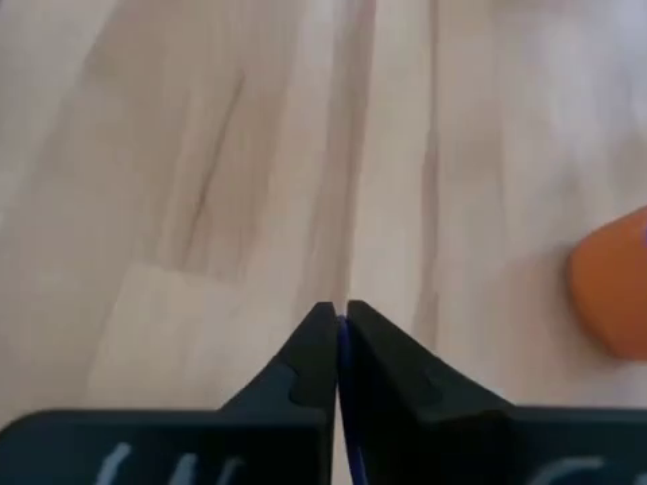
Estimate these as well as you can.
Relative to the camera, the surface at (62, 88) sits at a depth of 6.9 inches.
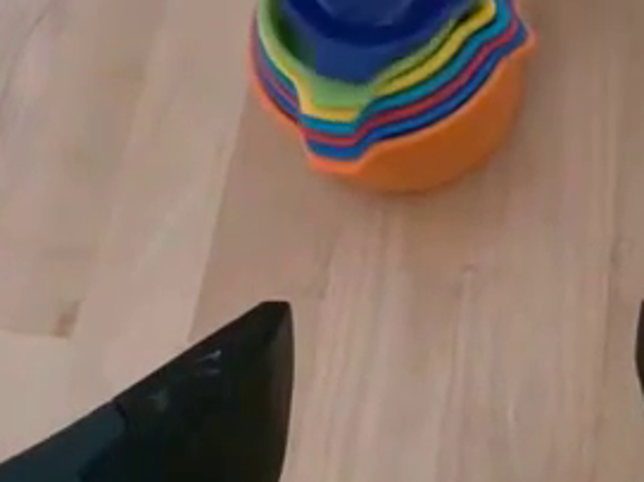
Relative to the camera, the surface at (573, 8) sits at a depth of 10.6 inches.
